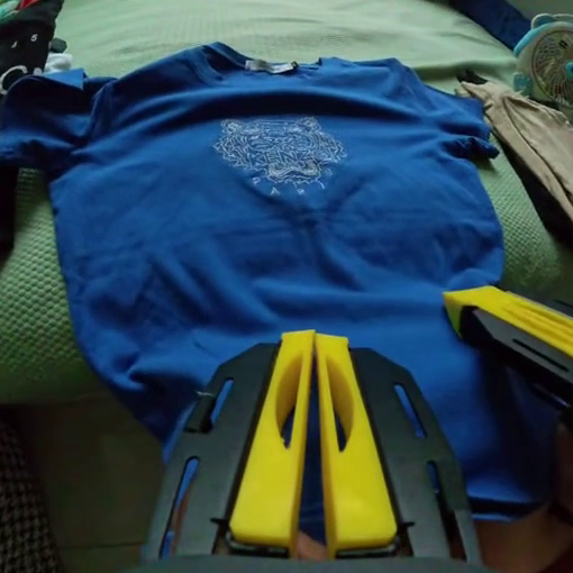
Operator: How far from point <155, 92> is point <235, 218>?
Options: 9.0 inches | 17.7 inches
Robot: 9.0 inches
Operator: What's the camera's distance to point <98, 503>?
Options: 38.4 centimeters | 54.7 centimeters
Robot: 54.7 centimeters
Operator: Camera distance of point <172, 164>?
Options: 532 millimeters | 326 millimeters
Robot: 326 millimeters
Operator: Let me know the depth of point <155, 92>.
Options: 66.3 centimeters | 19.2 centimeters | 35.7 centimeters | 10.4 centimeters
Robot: 35.7 centimeters
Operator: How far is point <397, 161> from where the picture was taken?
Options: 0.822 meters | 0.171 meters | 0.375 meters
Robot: 0.375 meters
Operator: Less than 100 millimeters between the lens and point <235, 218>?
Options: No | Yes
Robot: No
